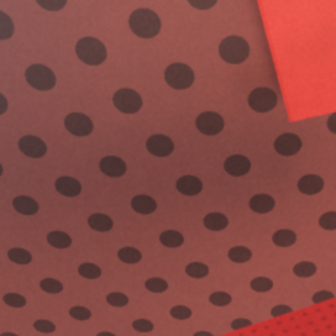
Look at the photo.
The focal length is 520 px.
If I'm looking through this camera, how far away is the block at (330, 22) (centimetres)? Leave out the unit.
15.5
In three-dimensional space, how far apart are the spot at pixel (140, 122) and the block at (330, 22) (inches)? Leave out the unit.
3.4
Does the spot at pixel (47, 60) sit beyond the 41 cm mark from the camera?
No
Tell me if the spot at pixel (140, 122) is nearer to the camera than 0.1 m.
No
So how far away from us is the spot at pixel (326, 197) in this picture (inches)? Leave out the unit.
8.7
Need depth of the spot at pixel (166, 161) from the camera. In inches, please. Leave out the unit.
8.7
